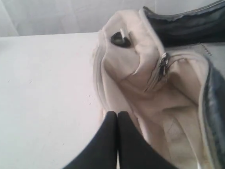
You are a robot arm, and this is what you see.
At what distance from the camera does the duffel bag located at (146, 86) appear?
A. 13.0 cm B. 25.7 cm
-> B. 25.7 cm
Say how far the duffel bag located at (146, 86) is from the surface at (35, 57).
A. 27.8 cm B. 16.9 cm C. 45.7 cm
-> C. 45.7 cm
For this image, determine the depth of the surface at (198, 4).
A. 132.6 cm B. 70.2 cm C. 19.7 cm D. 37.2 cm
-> B. 70.2 cm
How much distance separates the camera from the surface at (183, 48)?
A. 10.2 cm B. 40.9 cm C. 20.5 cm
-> B. 40.9 cm
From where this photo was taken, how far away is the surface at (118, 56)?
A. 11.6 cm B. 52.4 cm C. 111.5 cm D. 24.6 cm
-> D. 24.6 cm
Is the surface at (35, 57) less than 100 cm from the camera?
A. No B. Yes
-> B. Yes
